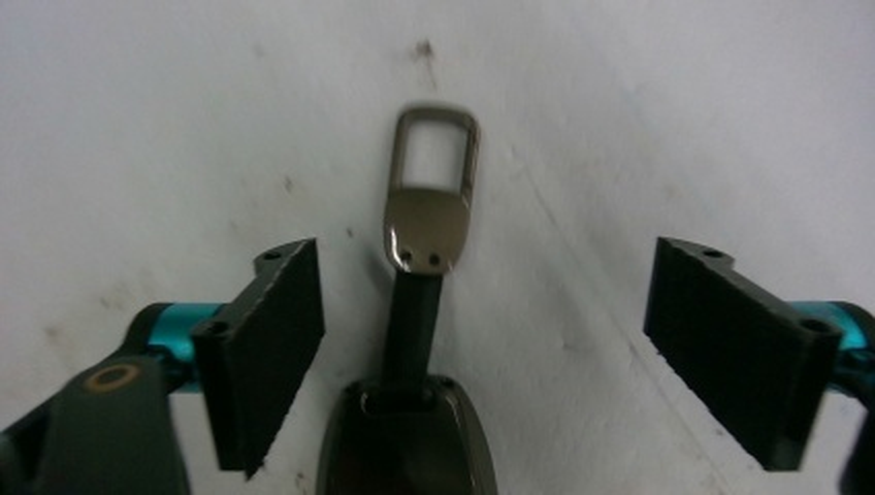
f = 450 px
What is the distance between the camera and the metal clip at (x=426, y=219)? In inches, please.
It's about 4.2 inches away.
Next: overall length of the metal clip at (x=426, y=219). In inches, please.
I'd say 1.7 inches.
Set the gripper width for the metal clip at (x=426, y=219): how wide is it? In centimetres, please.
I'd put it at 2.0 centimetres.
